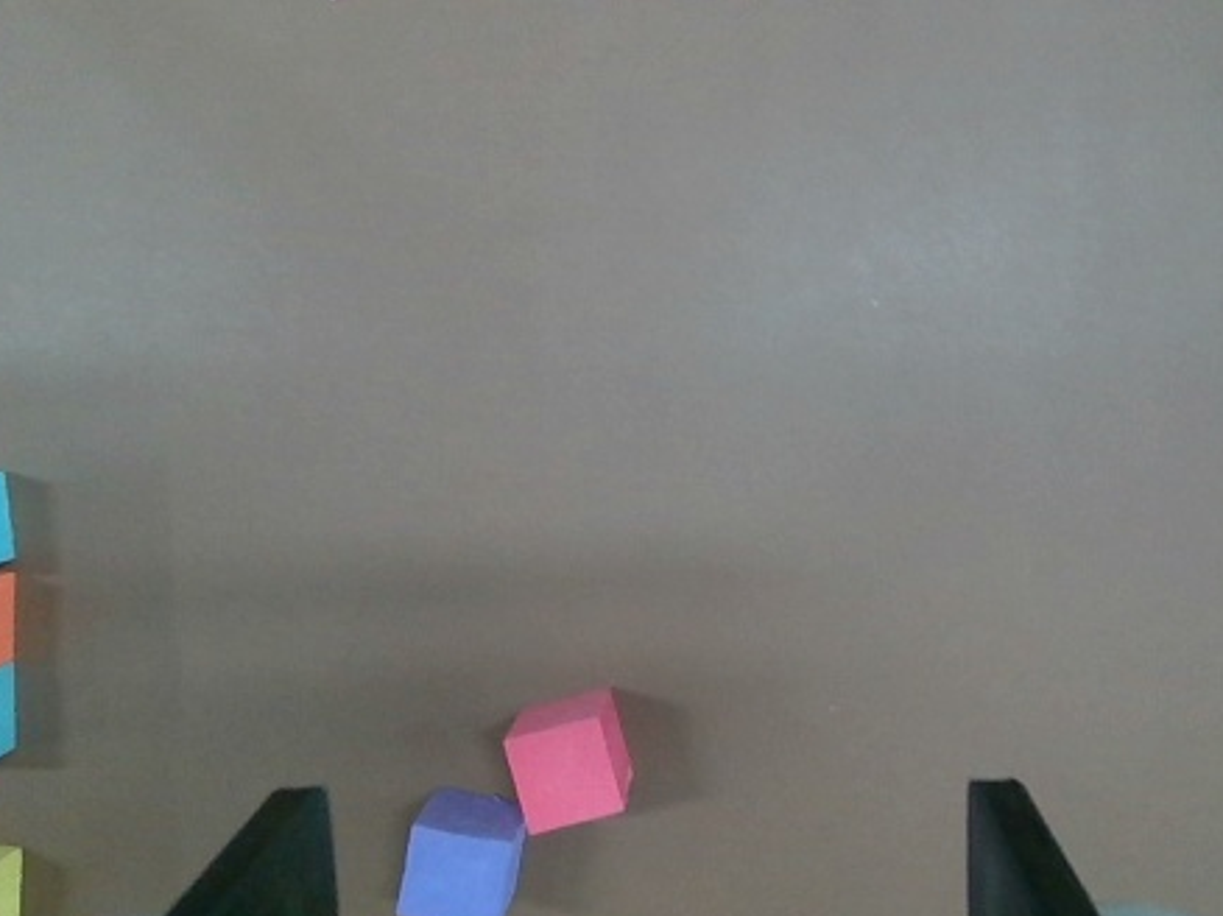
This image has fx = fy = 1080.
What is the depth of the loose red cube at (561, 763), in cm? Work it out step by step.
Physical size ≈ 6.8 cm
Edge pixels: (513, 776), (627, 747)
Size in the image = √((627 − 513)² + (776 − 747)²) = 118 px
Distance = focal length × physical size ÷ size in the image = 1080 × 6.8 ÷ 118 = 62.2 cm
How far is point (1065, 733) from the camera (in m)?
0.675
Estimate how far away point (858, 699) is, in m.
0.680
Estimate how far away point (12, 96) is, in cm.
69.1
